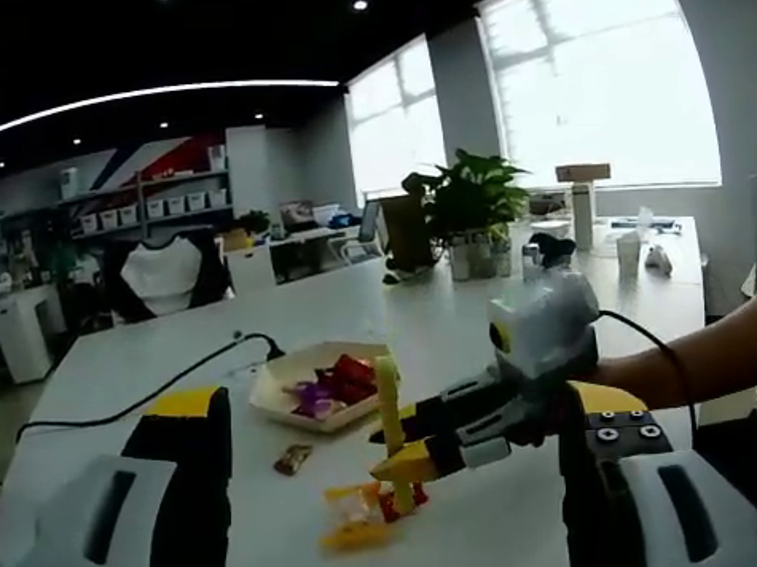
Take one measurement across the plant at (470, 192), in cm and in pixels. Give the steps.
Physical span ≈ 31.1 cm
Edge pixels: (425, 216), (517, 168)
Apparent span = √((517 − 425)² + (216 − 168)²) = 104 px
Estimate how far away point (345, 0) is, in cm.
246.0
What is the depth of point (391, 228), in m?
1.180
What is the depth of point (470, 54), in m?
2.556
